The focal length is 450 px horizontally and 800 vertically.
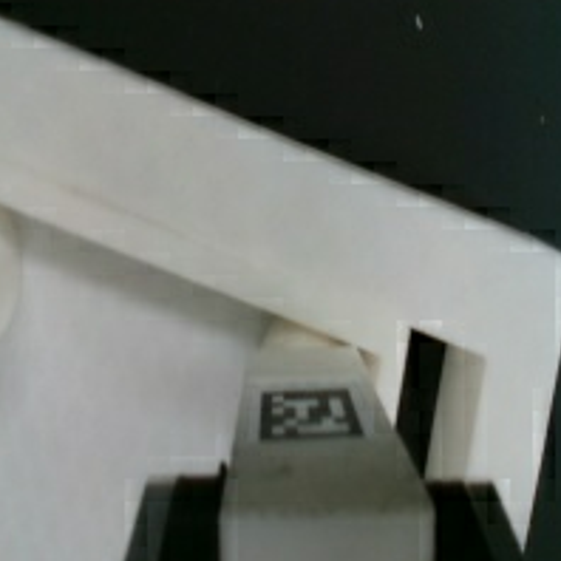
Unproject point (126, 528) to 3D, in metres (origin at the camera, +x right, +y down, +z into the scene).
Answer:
(-0.054, 0.048, 0.158)

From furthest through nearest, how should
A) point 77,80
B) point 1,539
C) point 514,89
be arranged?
point 1,539, point 514,89, point 77,80

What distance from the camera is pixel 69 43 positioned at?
0.142m

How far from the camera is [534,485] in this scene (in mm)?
121

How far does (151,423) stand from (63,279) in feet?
0.128

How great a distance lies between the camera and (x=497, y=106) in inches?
5.46

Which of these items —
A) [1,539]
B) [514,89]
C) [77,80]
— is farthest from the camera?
[1,539]

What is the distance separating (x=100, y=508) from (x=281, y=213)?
0.303 ft

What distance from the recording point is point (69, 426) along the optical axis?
6.08 inches

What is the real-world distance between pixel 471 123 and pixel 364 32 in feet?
0.123

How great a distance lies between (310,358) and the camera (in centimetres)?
11.5

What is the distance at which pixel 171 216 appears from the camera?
0.388 feet

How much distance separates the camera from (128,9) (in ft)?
0.461

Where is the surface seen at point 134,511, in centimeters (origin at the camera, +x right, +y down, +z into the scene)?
(-5.0, 4.5, 15.7)

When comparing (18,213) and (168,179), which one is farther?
(18,213)

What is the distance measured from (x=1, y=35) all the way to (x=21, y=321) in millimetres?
57

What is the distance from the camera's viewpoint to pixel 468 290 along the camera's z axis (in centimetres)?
11.7

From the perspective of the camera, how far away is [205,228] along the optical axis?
0.118 metres

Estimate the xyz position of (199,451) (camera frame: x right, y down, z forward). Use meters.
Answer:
(-0.027, 0.033, 0.153)

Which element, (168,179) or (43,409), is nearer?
(168,179)

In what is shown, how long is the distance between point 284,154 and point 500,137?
2.86 inches

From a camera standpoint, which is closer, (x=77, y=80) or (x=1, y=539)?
(x=77, y=80)

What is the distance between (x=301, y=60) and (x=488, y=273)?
0.214 feet
